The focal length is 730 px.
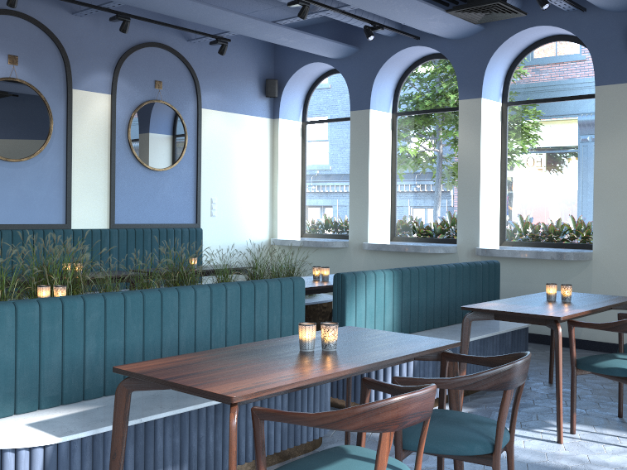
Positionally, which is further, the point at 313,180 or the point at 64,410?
the point at 313,180

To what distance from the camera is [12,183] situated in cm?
766

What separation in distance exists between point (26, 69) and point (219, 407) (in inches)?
214

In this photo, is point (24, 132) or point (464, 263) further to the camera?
point (24, 132)

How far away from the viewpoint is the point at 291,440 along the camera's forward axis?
158 inches

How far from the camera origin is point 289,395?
4.01 meters

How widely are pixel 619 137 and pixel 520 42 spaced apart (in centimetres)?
170

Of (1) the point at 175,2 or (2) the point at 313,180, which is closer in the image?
(1) the point at 175,2

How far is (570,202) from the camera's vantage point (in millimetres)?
7988

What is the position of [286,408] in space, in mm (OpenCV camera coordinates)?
(-141, 934, 3988)

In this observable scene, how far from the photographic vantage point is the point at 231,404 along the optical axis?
97.9 inches

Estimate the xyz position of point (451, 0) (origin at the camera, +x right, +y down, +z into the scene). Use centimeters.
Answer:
(157, -266, 822)

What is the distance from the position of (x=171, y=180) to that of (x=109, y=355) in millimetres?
5664

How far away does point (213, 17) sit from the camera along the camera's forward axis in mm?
7718

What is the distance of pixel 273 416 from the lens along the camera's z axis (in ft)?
7.89

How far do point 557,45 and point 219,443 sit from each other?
20.6ft

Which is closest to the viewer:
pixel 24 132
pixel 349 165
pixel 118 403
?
pixel 118 403

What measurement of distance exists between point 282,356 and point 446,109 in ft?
21.4

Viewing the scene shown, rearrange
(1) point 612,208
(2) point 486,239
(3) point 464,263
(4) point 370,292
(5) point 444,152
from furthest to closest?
(5) point 444,152
(2) point 486,239
(1) point 612,208
(3) point 464,263
(4) point 370,292

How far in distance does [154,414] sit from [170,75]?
21.1ft

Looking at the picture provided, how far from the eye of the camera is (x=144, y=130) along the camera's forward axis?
28.8 ft

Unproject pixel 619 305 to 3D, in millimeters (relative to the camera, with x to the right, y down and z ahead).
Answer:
(2144, 497, 5074)

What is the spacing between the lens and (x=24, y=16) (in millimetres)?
7657
